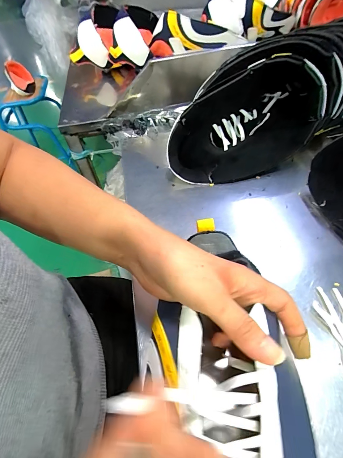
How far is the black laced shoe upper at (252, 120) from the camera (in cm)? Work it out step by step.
Edges: (171, 170), (319, 86)
Real size ≈ 26.4 cm
Size in the image = √((319 - 171)² + (170 - 86)²) = 170 px
Focal length ≈ 260 px
Distance from the camera = focal length × real size / size in the image = 260 × 26.4 / 170 = 40.4 cm
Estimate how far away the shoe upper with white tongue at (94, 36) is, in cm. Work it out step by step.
Edges: (105, 4), (97, 67)
Real size ≈ 16.3 cm
Size in the image = √((105 - 97)² + (67 - 4)²) = 64 px
Distance from the camera = focal length × real size / size in the image = 260 × 16.3 / 64 = 66.2 cm
